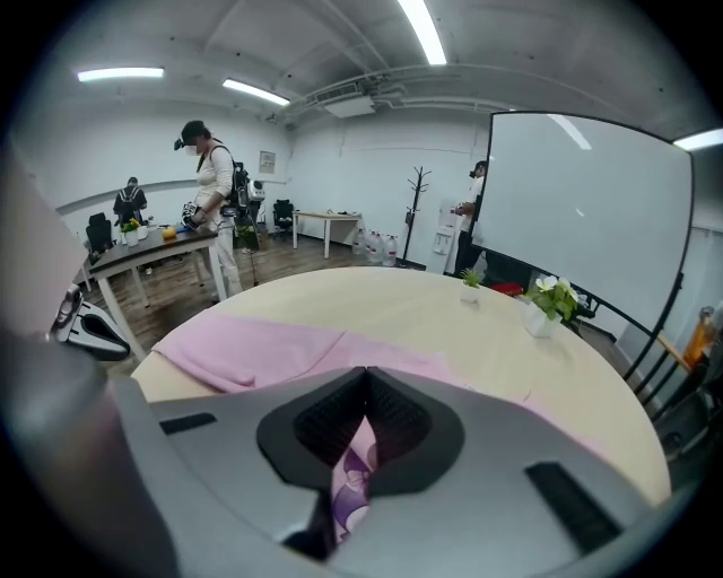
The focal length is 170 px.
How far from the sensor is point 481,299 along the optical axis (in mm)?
461

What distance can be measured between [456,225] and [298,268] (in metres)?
2.571

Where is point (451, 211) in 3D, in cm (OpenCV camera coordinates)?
(136.7, -118.7, 245.7)

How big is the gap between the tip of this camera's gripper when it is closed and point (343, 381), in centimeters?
2.0

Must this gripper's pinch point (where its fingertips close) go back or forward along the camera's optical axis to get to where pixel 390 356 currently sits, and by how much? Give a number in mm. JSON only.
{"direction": "forward", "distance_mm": 129}

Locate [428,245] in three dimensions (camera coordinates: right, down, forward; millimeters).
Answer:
(1077, -687, 2811)

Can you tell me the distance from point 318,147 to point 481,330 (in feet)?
16.158

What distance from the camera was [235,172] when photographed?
98.3cm

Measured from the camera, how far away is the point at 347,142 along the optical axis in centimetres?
306.7

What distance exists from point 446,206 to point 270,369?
9.959 feet

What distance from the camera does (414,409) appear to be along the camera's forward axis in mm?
64

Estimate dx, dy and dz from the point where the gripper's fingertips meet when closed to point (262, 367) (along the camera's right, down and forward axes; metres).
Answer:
(-0.124, 0.051, 0.076)

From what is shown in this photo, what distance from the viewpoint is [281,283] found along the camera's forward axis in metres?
0.390

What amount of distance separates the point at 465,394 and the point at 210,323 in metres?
0.350

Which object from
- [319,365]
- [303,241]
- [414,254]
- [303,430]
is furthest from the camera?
[303,241]

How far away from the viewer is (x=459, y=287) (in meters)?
0.525

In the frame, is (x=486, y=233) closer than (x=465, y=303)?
No

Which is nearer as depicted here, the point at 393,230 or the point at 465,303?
the point at 465,303

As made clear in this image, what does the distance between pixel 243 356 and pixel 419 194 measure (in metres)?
3.172

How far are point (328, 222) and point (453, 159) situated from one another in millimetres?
2364

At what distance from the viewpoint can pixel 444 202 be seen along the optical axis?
2479 mm

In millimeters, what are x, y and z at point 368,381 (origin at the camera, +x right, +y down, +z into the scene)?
(1, 62, 101)

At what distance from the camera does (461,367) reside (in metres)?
0.226

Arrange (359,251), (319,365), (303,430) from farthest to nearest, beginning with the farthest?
(359,251)
(319,365)
(303,430)

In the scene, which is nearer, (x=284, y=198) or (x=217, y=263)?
(x=217, y=263)

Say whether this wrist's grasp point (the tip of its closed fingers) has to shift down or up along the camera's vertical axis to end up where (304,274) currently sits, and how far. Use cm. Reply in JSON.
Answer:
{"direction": "up", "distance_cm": 8.2}

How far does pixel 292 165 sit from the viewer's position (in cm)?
397.4
